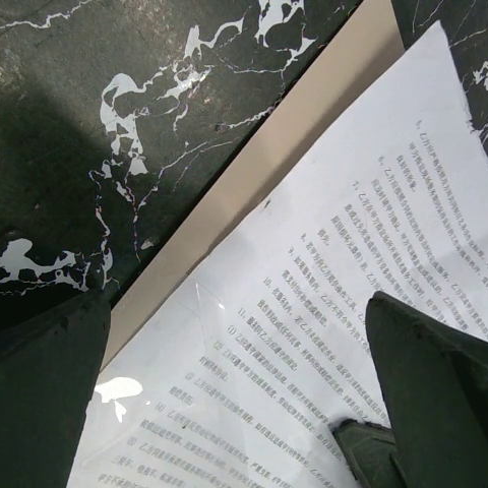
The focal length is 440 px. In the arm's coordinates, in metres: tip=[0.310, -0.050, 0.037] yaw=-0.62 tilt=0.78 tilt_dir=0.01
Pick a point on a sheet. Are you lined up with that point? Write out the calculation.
Sheet: pixel (241, 373)
Going straight down, the gripper lands at: (190, 270)
Gap right in the image ≈ 0.024 m
Gap up in the image ≈ -0.063 m
Image right, in the arm's axes = (cos(yaw), sin(yaw)) = (cos(-0.62), sin(-0.62)) = (0.814, -0.581)
Image up, in the arm's axes = (-sin(yaw), cos(yaw)) = (0.581, 0.814)
Move = gap right × image right + gap up × image up = 0.024 × (0.814, -0.581) + (-0.063) × (0.581, 0.814) = (-0.017, -0.065) m
Target = tip + move = (0.310, -0.050) + (-0.017, -0.065) = (0.293, -0.115) m
Distance to move = √((-0.017)² + (-0.065)²) = 0.067 m
Lined up (within 0.02 m)? 0.067 ≥ 0.02, so no
